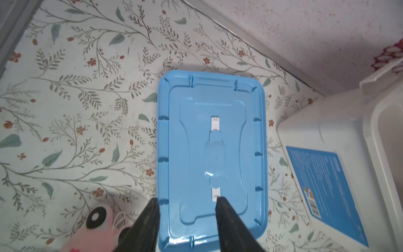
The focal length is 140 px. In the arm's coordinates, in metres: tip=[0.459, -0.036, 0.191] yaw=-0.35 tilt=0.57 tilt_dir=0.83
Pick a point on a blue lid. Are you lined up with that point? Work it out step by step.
Blue lid: at (211, 153)
Where the gripper would land: (165, 158)
Error right in the picture ≈ 0.098 m
Error up in the picture ≈ 0.007 m
Picture right, in the arm's axes = (cos(yaw), sin(yaw)) = (cos(-0.35), sin(-0.35)) = (0.939, -0.343)
Picture up, in the arm's axes = (-sin(yaw), cos(yaw)) = (0.343, 0.939)
Move = error right × picture right + error up × picture up = 0.098 × (0.939, -0.343) + 0.007 × (0.343, 0.939) = (0.094, -0.027) m
New position = tip + move = (0.459, -0.036) + (0.094, -0.027) = (0.553, -0.063) m
Distance to move = √(0.094² + (-0.027)²) = 0.098 m
Lined up (within 0.02 m)? 0.098 ≥ 0.02, so no
